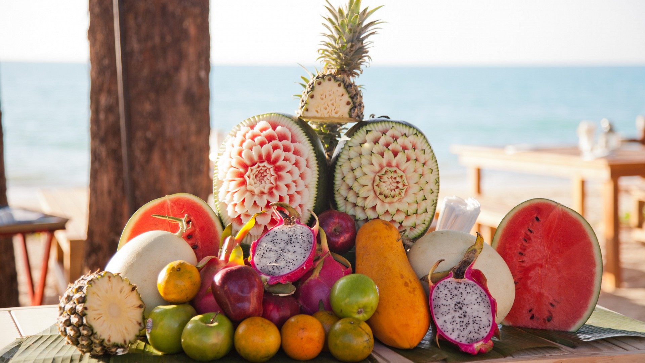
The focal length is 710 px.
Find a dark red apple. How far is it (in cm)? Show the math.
Location: (239, 292)
Edges: (225, 268), (251, 316)
Span in the image = √((251 - 225)² + (316 - 268)²) = 55 px
Physical span ≈ 7.5 cm
Depth = focal length · physical span / span in the image = 710 · 7.5 / 55 = 96.8 cm
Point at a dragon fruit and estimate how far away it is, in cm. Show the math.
Location: (464, 305)
Edges: (467, 352), (477, 233)
Span in the image = √((477 - 467)² + (352 - 233)²) = 119 px
Physical span ≈ 17.7 cm
Depth = focal length · physical span / span in the image = 710 · 17.7 / 119 = 105.6 cm
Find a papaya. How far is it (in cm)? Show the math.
Location: (392, 285)
Edges: (373, 219), (411, 347)
Span in the image = √((411 - 373)² + (347 - 219)²) = 134 px
Physical span ≈ 19.7 cm
Depth = focal length · physical span / span in the image = 710 · 19.7 / 134 = 104.4 cm
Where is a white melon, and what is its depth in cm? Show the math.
Location: (453, 256)
Edges: (418, 239), (515, 290)
Span in the image = √((515 - 418)² + (290 - 239)²) = 110 px
Physical span ≈ 17.2 cm
Depth = focal length · physical span / span in the image = 710 · 17.2 / 110 = 111.0 cm
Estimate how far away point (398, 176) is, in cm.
119.6
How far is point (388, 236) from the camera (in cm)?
111.7
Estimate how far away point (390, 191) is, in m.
1.197
